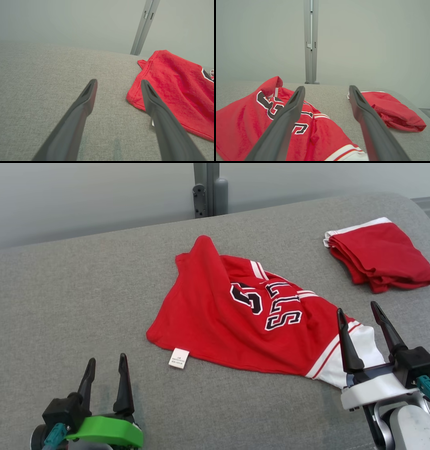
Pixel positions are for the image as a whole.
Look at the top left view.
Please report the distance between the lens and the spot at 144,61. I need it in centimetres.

35.0 cm

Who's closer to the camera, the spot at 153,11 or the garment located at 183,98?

the garment located at 183,98

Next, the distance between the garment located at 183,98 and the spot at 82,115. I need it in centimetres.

21.3 cm

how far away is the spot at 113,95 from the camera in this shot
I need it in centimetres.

22.0 cm

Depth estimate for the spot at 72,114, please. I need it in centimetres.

7.1 cm

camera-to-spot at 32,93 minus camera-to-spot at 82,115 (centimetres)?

12.3 cm

